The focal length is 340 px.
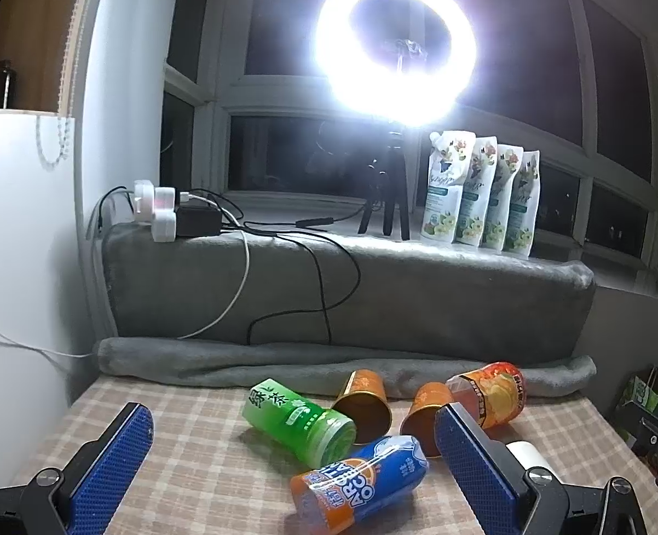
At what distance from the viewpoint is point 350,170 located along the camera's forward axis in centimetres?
120.9

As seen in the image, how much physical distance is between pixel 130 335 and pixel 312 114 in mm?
943

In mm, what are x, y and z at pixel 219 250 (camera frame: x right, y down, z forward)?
(-146, -25, 437)

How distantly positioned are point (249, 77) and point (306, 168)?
1.307ft

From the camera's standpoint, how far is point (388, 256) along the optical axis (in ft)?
1.490

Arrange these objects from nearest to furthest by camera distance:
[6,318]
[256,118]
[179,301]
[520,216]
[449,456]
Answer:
[449,456], [6,318], [179,301], [520,216], [256,118]

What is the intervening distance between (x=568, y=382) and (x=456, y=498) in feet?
1.053

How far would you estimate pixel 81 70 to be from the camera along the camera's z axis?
1.125ft

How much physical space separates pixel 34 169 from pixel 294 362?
1.482ft

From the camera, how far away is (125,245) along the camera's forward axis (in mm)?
424

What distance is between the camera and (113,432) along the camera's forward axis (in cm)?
7.2

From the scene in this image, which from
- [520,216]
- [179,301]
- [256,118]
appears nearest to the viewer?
[179,301]

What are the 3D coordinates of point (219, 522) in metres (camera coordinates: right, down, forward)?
(-0.094, 0.226, 0.227)

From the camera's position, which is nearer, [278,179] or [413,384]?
[413,384]

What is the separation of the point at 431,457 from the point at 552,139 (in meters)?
1.412

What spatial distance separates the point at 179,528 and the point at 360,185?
117.2cm

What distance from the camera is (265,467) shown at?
0.304 m

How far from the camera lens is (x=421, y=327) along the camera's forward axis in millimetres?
479

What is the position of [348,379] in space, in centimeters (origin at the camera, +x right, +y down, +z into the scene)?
(2.7, 14.0, 41.0)

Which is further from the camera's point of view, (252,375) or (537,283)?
(537,283)

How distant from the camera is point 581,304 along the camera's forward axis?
0.484 metres

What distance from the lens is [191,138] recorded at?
102.6 cm

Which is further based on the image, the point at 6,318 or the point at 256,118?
the point at 256,118
